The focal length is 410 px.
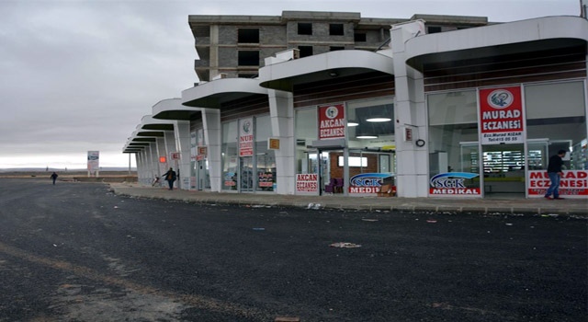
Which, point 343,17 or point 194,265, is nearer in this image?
point 194,265

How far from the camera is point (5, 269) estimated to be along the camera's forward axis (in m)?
5.41

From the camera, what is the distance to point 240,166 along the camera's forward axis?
23766mm

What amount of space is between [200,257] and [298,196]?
13.2 m

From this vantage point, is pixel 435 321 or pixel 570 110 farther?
pixel 570 110

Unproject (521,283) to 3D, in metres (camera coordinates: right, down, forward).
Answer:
(2.38, 1.29, 4.32)

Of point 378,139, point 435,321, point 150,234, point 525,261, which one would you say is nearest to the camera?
point 435,321

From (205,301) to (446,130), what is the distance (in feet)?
48.2

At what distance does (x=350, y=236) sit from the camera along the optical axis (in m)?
7.74

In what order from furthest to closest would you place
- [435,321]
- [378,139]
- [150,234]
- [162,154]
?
[162,154] > [378,139] > [150,234] > [435,321]

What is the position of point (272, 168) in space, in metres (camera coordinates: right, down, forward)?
(-1.13, 0.41, 21.66)

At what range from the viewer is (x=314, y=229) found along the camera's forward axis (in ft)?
29.1

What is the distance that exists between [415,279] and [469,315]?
113cm

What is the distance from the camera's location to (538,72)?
14906 mm

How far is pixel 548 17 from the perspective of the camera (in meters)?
13.2

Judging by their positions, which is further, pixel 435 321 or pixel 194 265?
pixel 194 265

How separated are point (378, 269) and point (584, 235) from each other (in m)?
4.80

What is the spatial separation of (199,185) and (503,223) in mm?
22158

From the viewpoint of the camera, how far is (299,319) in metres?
3.33

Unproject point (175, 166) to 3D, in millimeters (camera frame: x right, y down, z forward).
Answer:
(-11001, 552, 38094)

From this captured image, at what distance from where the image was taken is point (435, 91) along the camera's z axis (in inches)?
656

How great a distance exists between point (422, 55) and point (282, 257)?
453 inches

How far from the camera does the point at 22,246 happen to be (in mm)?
7152
